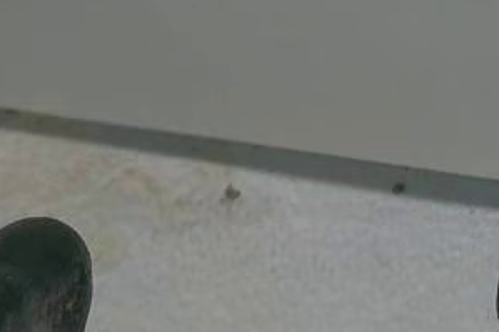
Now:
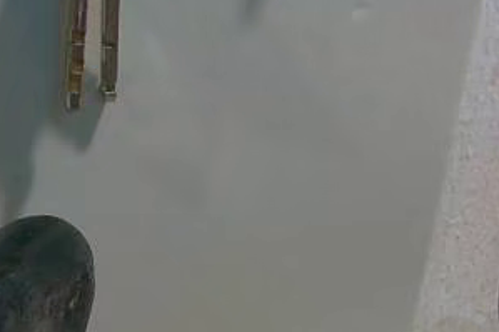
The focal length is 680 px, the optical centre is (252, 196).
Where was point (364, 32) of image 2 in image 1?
out of view
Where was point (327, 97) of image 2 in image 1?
out of view
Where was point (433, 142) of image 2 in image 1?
out of view
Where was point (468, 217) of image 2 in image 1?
out of view
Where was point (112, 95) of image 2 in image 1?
out of view
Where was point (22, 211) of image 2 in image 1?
out of view
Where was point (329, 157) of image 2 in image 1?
out of view
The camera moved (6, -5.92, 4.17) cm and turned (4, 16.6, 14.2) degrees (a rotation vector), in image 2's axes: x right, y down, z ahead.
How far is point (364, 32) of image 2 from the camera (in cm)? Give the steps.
In image 1: out of view, so can't triangulate
Estimated depth ~ 18.4 cm
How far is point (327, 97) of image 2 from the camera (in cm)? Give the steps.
In image 1: out of view, so can't triangulate
Estimated depth ~ 18.5 cm
